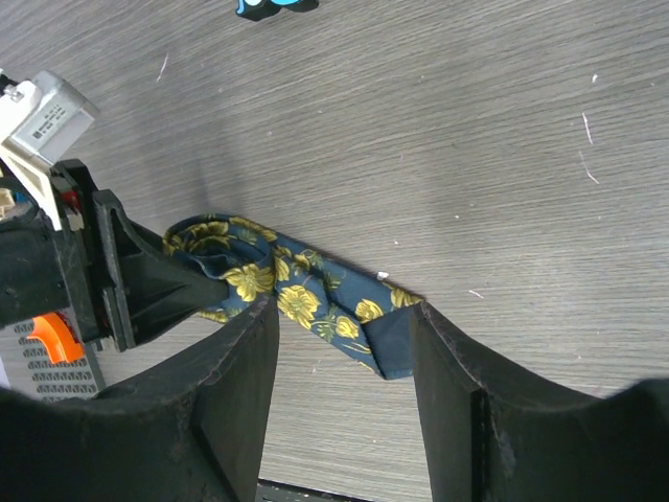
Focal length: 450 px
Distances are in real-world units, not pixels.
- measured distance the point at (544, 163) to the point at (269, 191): 19 cm
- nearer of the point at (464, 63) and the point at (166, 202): the point at (464, 63)
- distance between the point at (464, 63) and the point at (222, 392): 24 cm
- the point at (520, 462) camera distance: 5 cm
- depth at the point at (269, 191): 34 cm
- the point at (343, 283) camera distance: 32 cm
